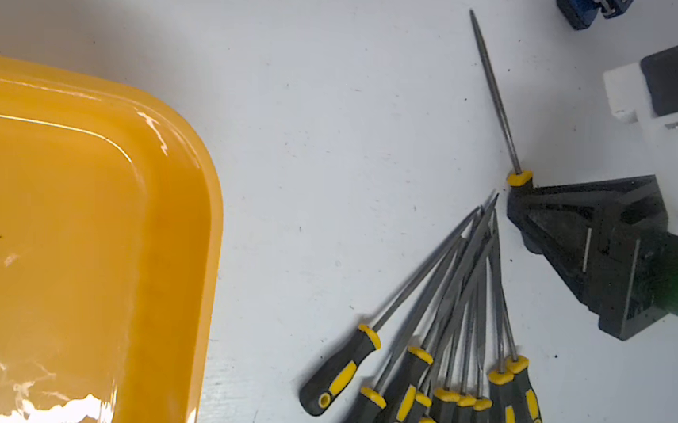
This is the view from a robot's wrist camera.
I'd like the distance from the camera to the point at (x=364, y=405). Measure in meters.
Approximately 0.354 m.

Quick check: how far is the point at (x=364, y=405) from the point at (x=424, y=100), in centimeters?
About 18.7 cm.

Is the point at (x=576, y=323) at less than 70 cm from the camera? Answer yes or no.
yes

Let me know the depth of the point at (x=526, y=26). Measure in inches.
It's 16.0 in away.

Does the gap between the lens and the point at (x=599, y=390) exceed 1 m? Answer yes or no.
no

